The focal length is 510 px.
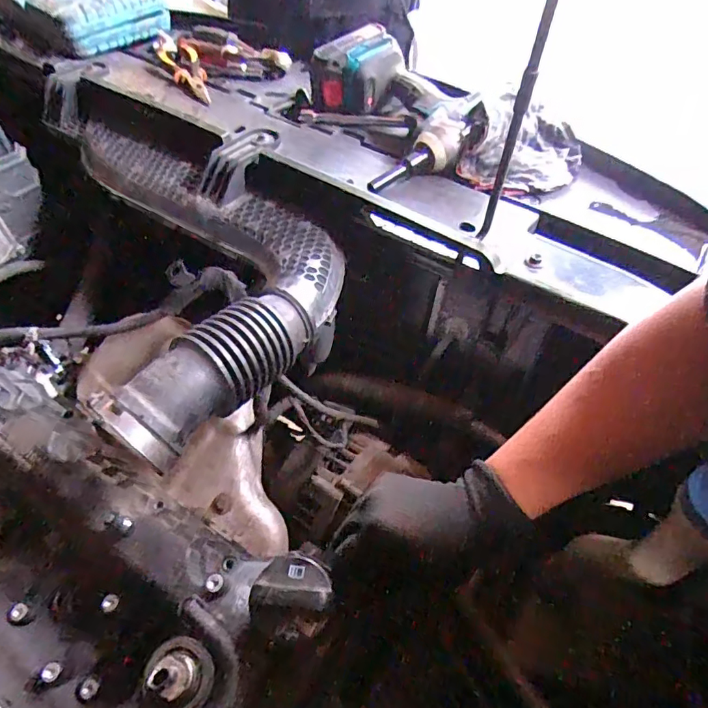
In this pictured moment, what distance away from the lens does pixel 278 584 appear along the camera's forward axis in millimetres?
342

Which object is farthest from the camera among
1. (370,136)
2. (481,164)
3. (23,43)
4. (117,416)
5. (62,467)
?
(23,43)

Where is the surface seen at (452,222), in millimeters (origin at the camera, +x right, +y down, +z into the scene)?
(99, -132, 510)

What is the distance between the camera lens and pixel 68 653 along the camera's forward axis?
387mm

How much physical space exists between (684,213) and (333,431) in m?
0.436

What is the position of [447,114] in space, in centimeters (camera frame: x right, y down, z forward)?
(10.0, -25.8, 54.4)

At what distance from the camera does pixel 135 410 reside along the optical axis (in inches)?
13.26

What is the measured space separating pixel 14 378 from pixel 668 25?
0.663 m

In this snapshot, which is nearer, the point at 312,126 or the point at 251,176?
the point at 251,176

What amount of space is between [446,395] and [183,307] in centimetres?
31.7

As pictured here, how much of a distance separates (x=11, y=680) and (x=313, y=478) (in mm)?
272

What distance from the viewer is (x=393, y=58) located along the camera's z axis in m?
0.622

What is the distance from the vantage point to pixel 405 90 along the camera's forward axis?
606mm

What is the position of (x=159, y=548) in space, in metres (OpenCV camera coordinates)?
(-0.149, 0.149, 0.389)

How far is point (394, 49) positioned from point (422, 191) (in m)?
0.213

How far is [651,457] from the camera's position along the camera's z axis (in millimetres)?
348

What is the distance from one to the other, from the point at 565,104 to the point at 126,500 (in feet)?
1.964

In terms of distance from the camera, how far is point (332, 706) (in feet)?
1.176

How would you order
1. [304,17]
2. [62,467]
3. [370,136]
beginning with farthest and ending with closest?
[304,17] → [370,136] → [62,467]

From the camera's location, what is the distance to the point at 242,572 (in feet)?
1.268

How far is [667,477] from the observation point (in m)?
0.348

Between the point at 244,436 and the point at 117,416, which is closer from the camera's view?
the point at 117,416

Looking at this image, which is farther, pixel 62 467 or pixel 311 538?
pixel 311 538
